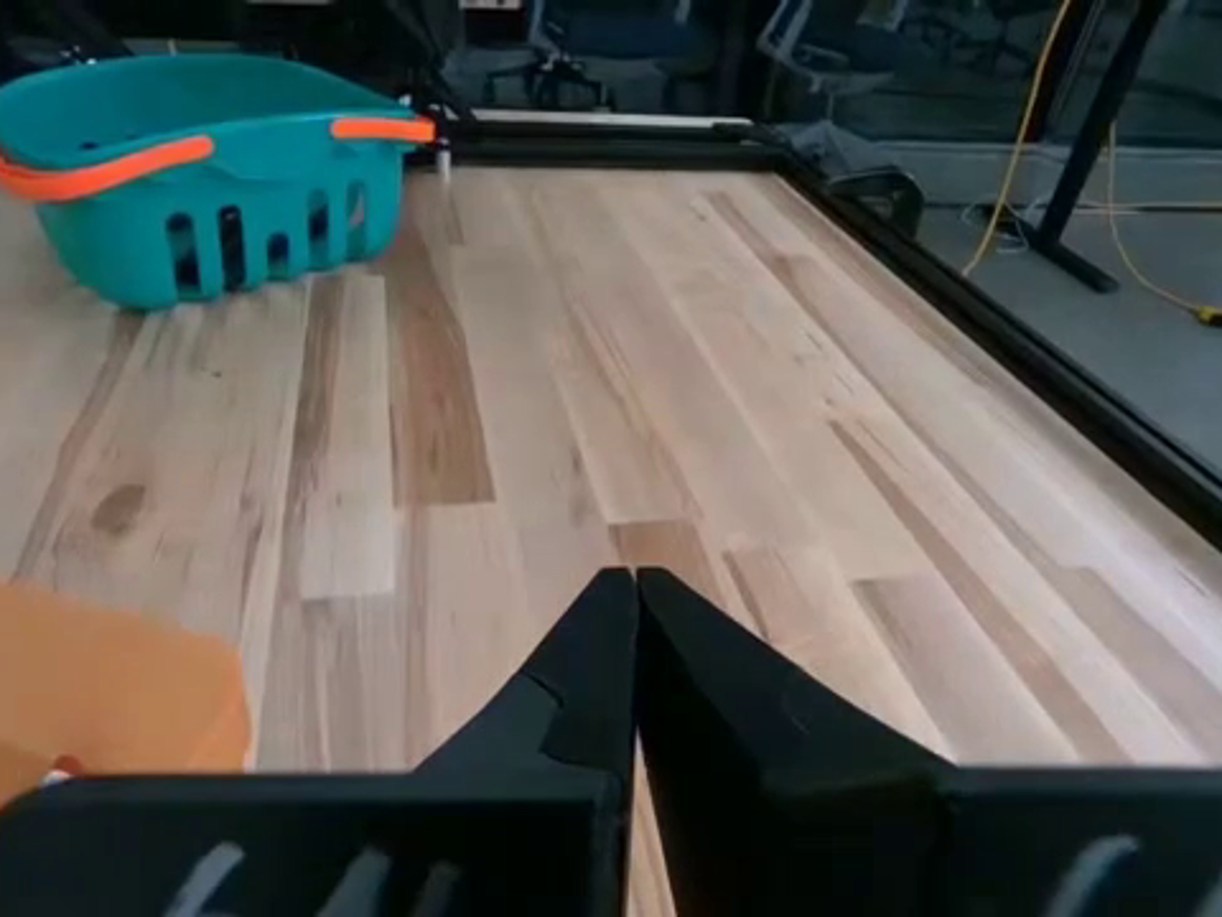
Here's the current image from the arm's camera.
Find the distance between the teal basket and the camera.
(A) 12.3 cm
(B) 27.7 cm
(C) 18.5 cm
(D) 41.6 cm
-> D
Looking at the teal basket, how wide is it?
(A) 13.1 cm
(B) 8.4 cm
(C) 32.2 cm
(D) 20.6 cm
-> D
